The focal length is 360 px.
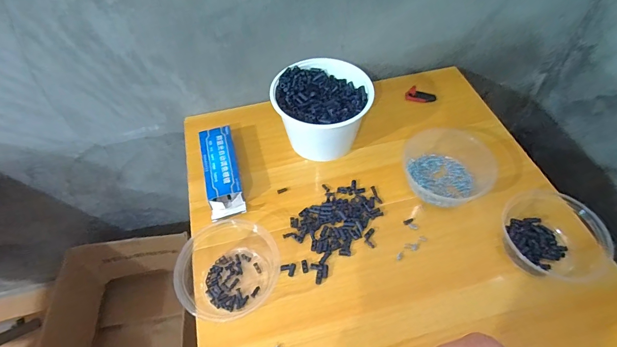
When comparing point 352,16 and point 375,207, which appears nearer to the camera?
point 375,207

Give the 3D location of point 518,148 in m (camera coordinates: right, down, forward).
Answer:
(0.366, -0.043, 0.621)

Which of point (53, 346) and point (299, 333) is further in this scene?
point (53, 346)

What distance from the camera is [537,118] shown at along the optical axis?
940 mm

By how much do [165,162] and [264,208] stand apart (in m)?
0.33

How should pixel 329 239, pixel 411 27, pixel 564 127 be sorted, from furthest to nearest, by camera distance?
pixel 564 127 → pixel 411 27 → pixel 329 239

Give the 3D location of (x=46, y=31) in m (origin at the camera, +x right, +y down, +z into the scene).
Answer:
(-0.391, -0.213, 0.532)

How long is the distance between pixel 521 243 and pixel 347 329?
28.0 centimetres

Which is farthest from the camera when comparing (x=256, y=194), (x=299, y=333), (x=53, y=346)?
(x=53, y=346)

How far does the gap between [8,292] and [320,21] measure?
46.89 inches

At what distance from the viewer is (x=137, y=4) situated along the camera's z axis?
0.53m

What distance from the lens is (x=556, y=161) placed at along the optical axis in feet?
3.07

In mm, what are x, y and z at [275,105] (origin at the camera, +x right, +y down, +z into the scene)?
(-52, -107, 565)

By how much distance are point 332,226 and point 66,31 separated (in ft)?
1.65

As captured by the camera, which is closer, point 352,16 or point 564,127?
point 352,16

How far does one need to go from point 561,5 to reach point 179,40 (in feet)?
2.46

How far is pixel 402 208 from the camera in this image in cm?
57.5

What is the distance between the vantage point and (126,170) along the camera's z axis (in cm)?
79.2

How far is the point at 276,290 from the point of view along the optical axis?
50.4 centimetres

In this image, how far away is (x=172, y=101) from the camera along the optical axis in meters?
0.68

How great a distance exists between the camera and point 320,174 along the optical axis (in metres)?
0.62

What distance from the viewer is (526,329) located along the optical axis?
1.567 feet

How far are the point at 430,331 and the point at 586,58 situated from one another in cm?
74.3
